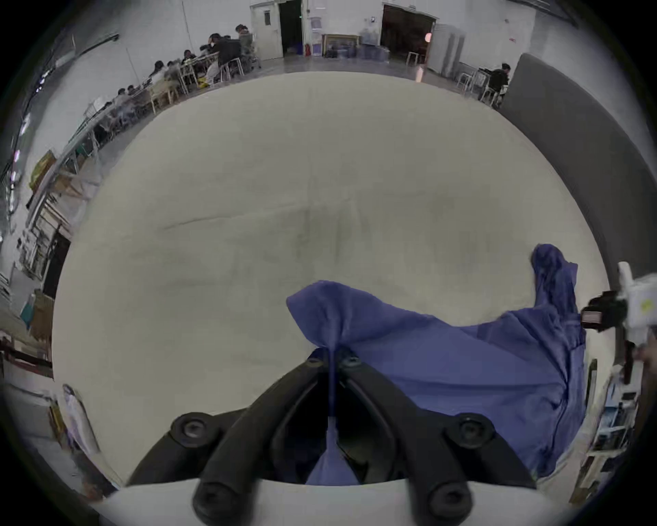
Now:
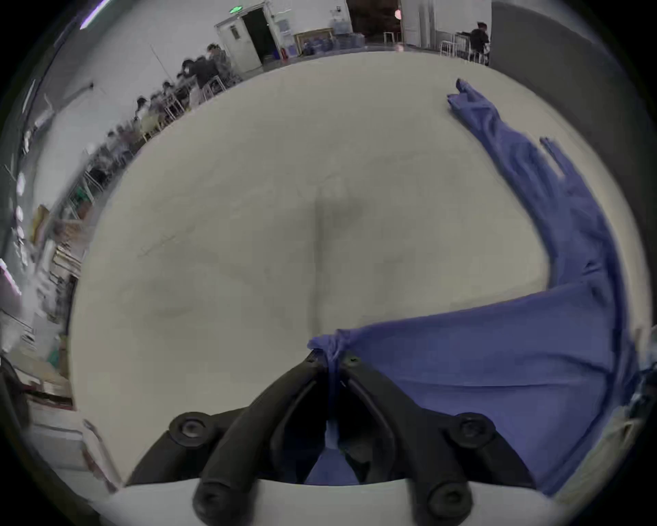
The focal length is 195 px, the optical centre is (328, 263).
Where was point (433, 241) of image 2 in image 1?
[423, 260]
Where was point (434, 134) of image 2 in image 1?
[437, 178]
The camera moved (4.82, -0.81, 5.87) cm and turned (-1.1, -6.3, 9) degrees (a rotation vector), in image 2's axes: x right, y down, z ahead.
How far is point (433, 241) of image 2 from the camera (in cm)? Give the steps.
In image 1: (423, 260)
Lens distortion: too large to triangulate
Depth by eye ≈ 14.7 cm
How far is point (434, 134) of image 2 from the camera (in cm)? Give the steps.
In image 1: (437, 178)
Lens distortion: too large to triangulate
Depth by eye ≈ 19.7 cm
